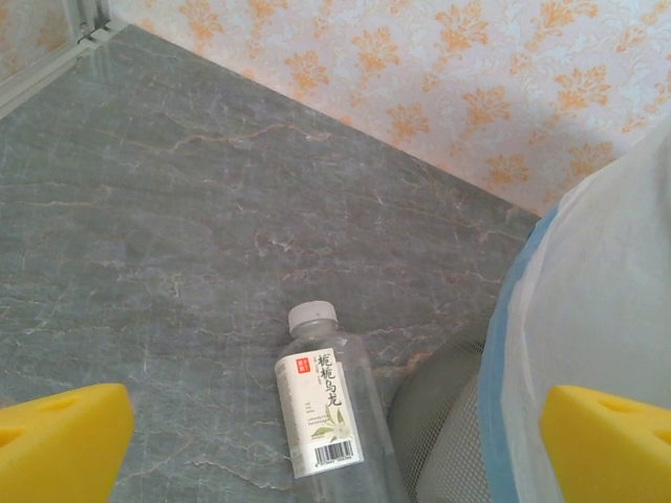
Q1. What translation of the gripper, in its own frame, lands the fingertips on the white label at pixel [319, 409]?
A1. 1.1 centimetres left, 15.3 centimetres down and 14.3 centimetres forward

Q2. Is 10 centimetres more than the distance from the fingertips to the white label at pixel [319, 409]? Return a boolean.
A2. False

